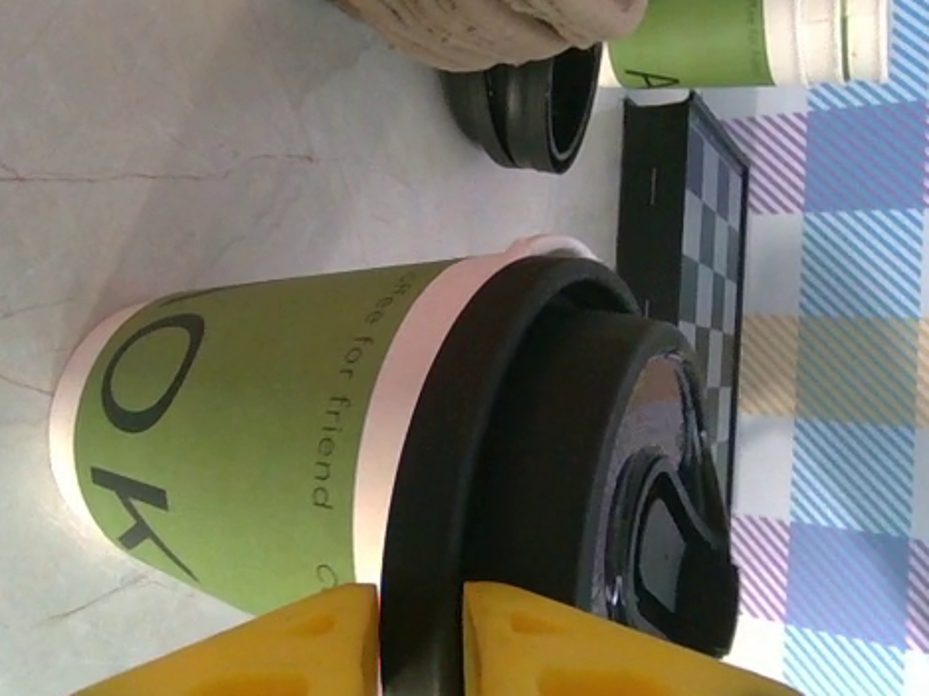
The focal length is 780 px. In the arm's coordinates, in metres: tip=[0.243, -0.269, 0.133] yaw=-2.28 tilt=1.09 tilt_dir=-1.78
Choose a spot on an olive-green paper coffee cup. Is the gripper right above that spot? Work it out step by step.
Olive-green paper coffee cup: pixel (230, 421)
Spot straight below the gripper: (421, 624)
Error right in the picture ≈ 0.016 m, ignoring height (the point only appears left of the landing spot because of the viewpoint)
Error up in the picture ≈ 0.020 m
Picture right, in the arm's axes = (cos(yaw), sin(yaw)) = (cos(-2.28), sin(-2.28)) = (-0.651, -0.759)
Picture up, in the arm's axes = (-sin(yaw), cos(yaw)) = (0.759, -0.651)
Move = error right × picture right + error up × picture up = 0.016 × (-0.651, -0.759) + 0.020 × (0.759, -0.651) = (0.005, -0.025) m
New position = tip + move = (0.243, -0.269) + (0.005, -0.025) = (0.248, -0.294) m
Distance to move = √(0.005² + (-0.025)²) = 0.025 m
Lined up (within 0.02 m)? 0.025 ≥ 0.02, so no
